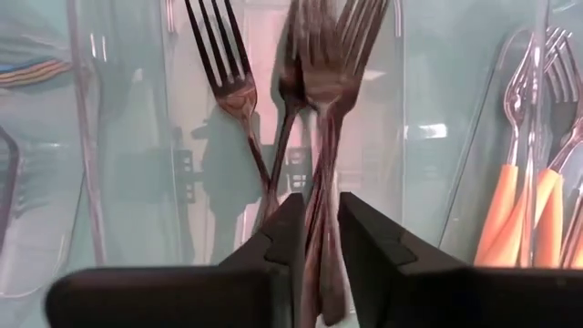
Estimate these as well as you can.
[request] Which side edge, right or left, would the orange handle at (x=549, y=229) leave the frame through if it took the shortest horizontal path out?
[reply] right
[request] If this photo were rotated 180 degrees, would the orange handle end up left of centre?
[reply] yes
